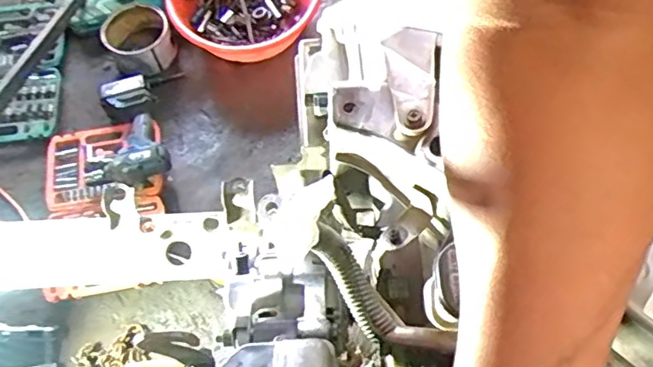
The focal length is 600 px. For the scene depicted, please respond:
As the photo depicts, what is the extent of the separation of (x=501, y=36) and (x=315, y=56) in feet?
1.23

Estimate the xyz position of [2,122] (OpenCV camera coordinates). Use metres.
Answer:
(-0.697, -0.131, 1.283)

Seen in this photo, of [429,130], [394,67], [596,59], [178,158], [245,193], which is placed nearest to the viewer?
[596,59]

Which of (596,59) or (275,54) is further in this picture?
(275,54)

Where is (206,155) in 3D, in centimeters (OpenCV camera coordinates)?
(-27.0, -6.3, 133.7)

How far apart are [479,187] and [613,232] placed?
0.216 ft

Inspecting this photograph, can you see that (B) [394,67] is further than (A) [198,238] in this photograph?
No

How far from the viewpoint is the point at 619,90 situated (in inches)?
10.57

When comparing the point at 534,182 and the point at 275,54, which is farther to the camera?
the point at 275,54

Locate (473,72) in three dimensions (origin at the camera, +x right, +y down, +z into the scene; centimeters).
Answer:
(7.0, -5.3, 28.4)

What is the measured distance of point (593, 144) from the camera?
0.898 ft

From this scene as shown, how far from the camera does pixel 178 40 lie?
4.576 feet

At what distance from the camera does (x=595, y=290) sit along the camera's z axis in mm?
288

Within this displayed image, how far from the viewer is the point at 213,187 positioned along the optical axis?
1.34 meters

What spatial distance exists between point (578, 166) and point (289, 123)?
1116 millimetres

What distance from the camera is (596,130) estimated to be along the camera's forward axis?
0.894ft

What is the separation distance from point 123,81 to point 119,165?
19.3 cm

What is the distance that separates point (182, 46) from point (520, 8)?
1228mm

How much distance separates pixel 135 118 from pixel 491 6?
1139 mm

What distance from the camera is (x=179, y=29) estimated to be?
1.42 m

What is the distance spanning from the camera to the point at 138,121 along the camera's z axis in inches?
51.06

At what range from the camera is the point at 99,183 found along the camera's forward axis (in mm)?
1245

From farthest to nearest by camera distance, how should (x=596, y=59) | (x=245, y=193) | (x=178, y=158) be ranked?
(x=178, y=158)
(x=245, y=193)
(x=596, y=59)
